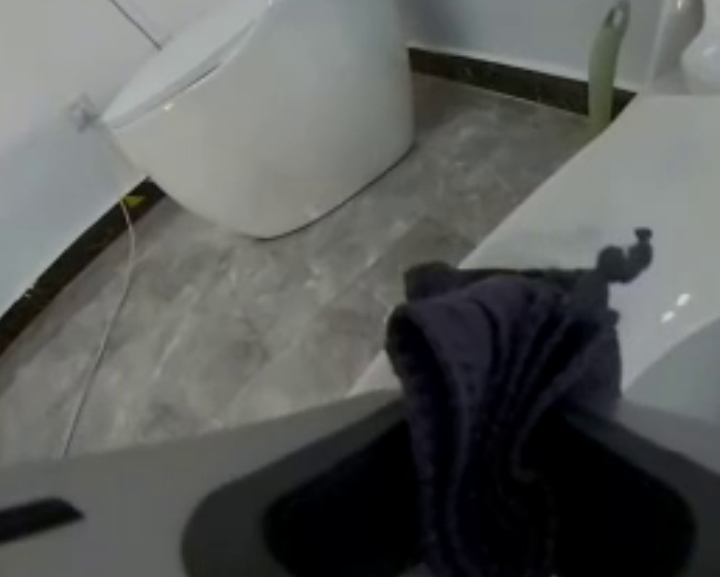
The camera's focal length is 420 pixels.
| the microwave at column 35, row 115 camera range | Not in the image. |
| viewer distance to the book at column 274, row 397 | Book not visible. |
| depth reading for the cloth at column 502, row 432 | 9.1 centimeters. |
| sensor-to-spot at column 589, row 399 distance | 8.6 centimeters. |
